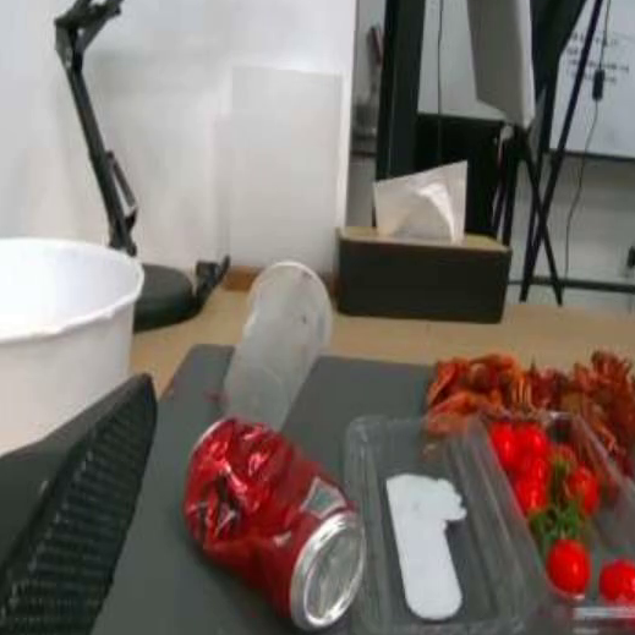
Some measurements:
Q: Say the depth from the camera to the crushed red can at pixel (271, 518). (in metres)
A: approx. 0.372 m
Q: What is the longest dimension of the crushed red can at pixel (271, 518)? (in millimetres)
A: approx. 134 mm
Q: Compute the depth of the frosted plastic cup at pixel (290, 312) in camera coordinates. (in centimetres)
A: approx. 56.2 cm
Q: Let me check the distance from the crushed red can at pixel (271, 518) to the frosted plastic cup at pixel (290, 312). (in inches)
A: approx. 8.4 in
